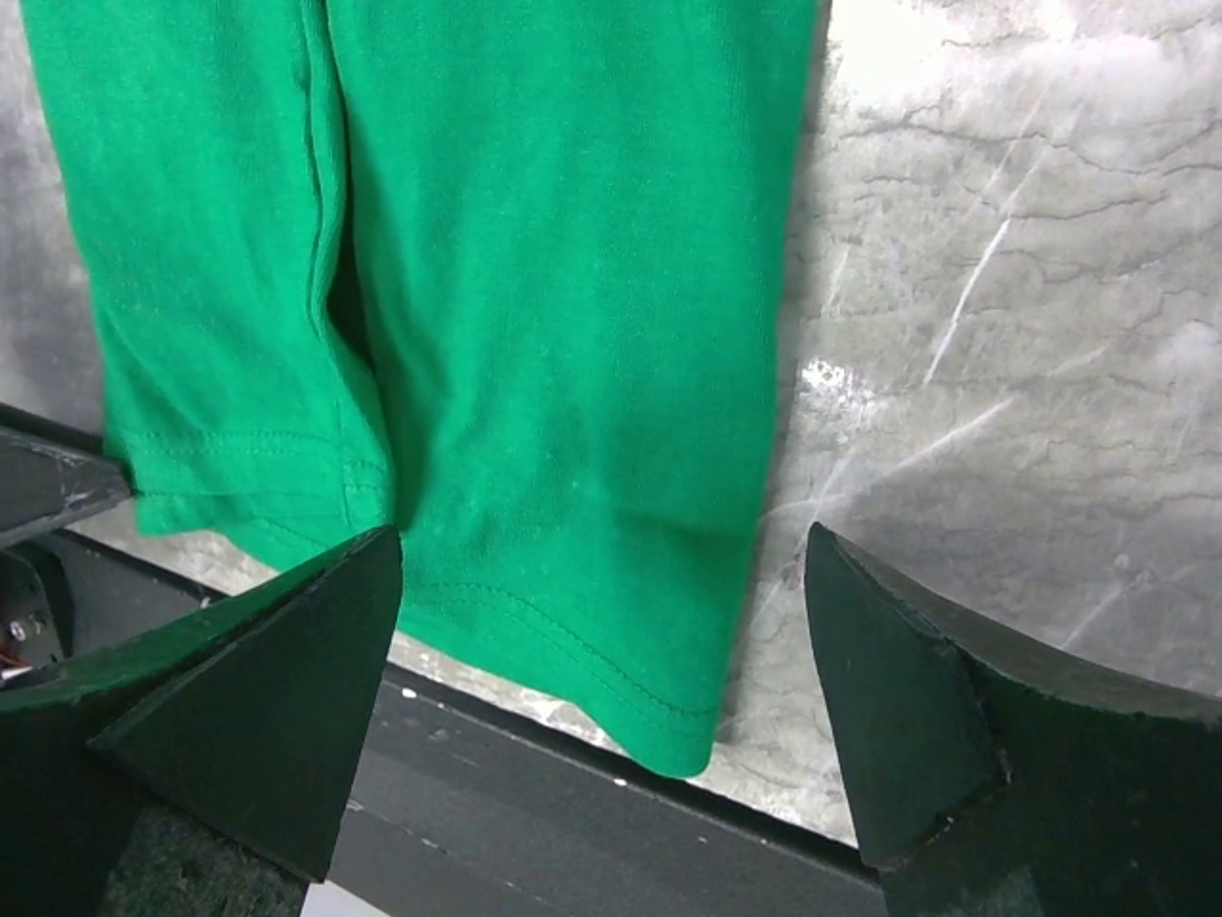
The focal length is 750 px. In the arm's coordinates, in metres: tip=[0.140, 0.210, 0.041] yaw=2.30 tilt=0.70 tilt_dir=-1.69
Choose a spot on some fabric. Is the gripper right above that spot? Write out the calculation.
Fabric: at (558, 176)
Spot straight below the gripper: (656, 503)
Error right in the image ~ -0.024 m
Error up in the image ~ 0.069 m
Image right, in the arm's axes = (cos(yaw), sin(yaw)) = (cos(2.30), sin(2.30)) = (-0.666, 0.746)
Image up, in the arm's axes = (-sin(yaw), cos(yaw)) = (-0.746, -0.666)
Move = error right * image right + error up * image up = -0.024 * (-0.666, 0.746) + 0.069 * (-0.746, -0.666) = (-0.035, -0.064) m
New position = tip + move = (0.140, 0.210) + (-0.035, -0.064) = (0.105, 0.146) m
Length of the move = sqrt((-0.035)**2 + (-0.064)**2) = 0.073 m
Lined up (within 0.02 m)? 0.073 >= 0.02, so no
